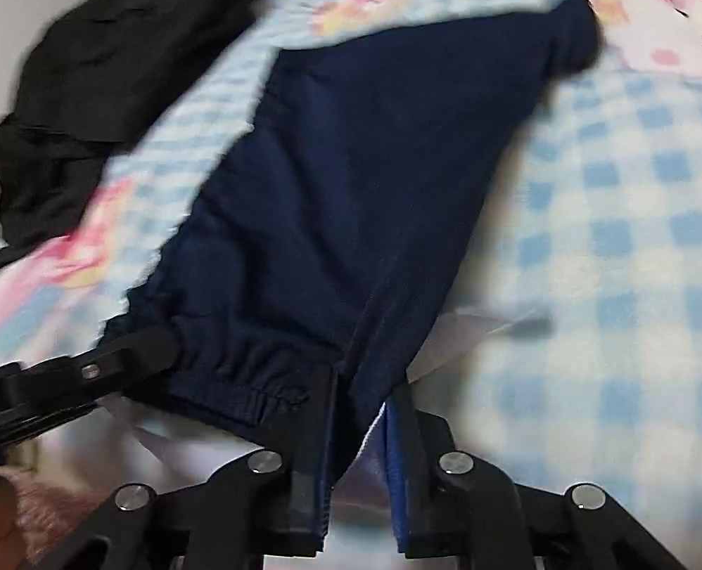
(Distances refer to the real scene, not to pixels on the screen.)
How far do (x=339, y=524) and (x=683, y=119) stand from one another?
20.5cm

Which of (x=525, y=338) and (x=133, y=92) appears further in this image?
(x=133, y=92)

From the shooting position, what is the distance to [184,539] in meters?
0.063

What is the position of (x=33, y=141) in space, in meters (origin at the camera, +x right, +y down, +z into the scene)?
(-0.462, -0.203, 0.477)

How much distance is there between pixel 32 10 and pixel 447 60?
263.3cm

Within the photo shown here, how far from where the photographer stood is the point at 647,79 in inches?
5.96

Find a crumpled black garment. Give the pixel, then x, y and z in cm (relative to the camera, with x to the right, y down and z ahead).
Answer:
[112, 79], at (-30.0, -25.4, 43.6)

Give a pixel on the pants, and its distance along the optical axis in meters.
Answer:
(358, 149), 0.178 meters

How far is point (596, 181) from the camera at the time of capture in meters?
0.142

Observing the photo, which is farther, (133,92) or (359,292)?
(133,92)

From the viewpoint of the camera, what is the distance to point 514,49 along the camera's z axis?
186mm

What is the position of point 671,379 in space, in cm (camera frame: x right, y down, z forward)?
(9.1, 2.8, 9.7)

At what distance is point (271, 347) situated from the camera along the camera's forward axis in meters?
0.146

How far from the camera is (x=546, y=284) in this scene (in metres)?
0.136

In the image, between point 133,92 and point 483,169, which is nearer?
point 483,169

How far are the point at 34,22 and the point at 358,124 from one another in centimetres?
259.3

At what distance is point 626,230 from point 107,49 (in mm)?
620

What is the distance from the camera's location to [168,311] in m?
0.167

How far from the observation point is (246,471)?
77mm
